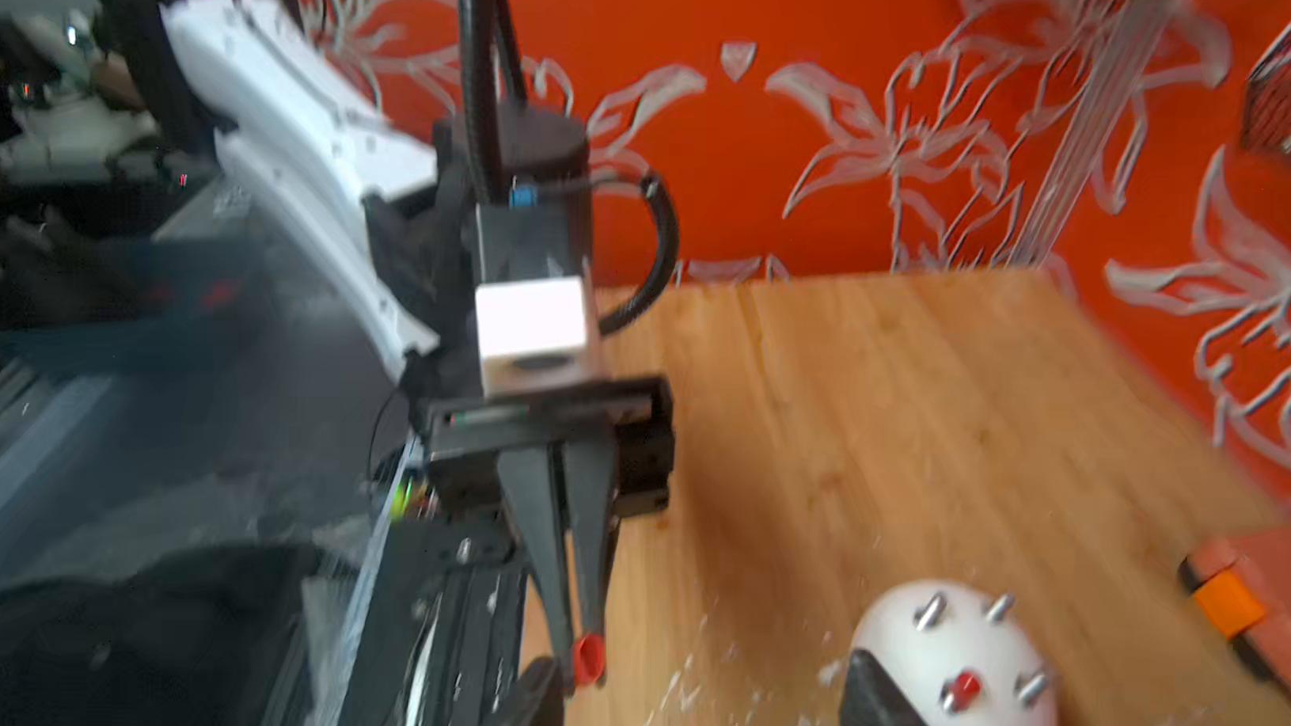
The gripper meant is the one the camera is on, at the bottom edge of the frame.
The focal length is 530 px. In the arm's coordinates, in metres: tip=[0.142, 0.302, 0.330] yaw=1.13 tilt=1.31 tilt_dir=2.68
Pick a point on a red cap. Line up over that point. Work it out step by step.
Red cap: pixel (962, 689)
Going straight down, the gripper lands: below the image
Offset right in the image: about 0.144 m
Offset up in the image: about 0.069 m
Image right, in the arm's axes = (cos(yaw), sin(yaw)) = (cos(1.13), sin(1.13)) = (0.427, 0.904)
Image up, in the arm's axes = (-sin(yaw), cos(yaw)) = (-0.904, 0.427)
Move = offset right * image right + offset up * image up = 0.144 * (0.427, 0.904) + 0.069 * (-0.904, 0.427) = (-0.001, 0.160) m
New position = tip + move = (0.142, 0.302) + (-0.001, 0.160) = (0.141, 0.462) m
Distance to move = sqrt((-0.001)^2 + 0.160^2) = 0.160 m
Lined up before moving (within 0.02 m)? 0.160 >= 0.02, so no
